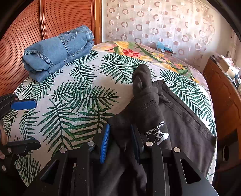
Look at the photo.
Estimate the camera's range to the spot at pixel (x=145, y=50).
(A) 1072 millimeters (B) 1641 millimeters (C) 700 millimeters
A
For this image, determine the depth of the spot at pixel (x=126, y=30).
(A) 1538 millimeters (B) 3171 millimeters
A
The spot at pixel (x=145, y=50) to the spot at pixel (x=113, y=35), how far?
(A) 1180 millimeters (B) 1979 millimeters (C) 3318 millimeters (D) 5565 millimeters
A
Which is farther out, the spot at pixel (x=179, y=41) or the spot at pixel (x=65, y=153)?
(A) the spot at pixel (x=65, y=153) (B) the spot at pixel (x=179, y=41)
B
